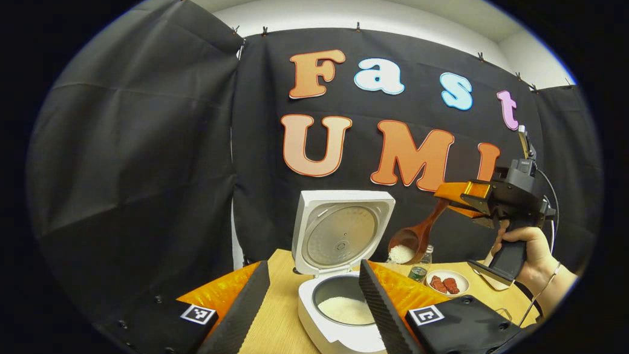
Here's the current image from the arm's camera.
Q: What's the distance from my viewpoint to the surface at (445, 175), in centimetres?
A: 71.2
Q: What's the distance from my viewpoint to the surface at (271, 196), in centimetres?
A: 94.1
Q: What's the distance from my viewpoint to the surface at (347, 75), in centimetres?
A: 75.8
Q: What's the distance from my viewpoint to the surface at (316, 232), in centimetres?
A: 35.8
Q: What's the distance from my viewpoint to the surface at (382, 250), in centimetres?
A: 79.2
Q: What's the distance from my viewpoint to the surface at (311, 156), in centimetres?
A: 83.0
